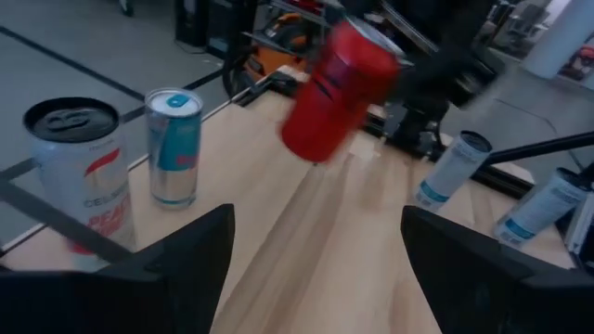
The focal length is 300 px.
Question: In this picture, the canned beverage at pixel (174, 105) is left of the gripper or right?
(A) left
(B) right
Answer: (A)

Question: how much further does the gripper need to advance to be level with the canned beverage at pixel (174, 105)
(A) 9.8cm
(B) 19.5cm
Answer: (B)

